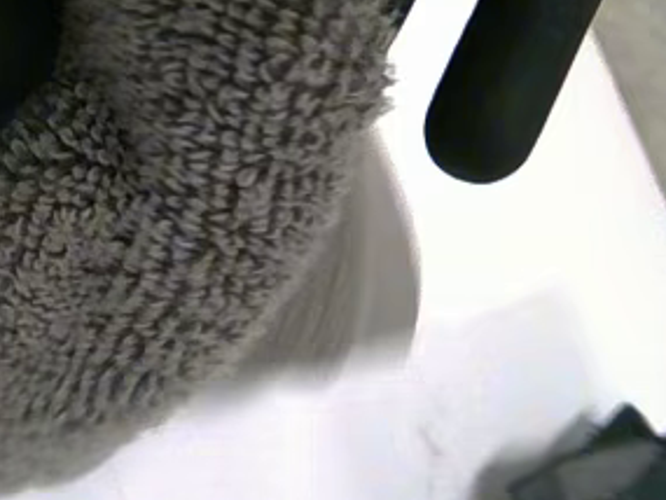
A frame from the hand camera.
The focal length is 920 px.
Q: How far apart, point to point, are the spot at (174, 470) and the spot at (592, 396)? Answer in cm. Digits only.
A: 29.6
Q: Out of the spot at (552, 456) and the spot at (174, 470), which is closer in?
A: spot at (174, 470)
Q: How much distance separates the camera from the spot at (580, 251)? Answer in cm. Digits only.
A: 57.9
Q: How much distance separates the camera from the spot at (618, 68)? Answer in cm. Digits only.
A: 71.5
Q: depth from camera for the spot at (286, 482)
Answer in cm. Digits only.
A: 34.2
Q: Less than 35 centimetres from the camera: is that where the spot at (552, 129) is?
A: no
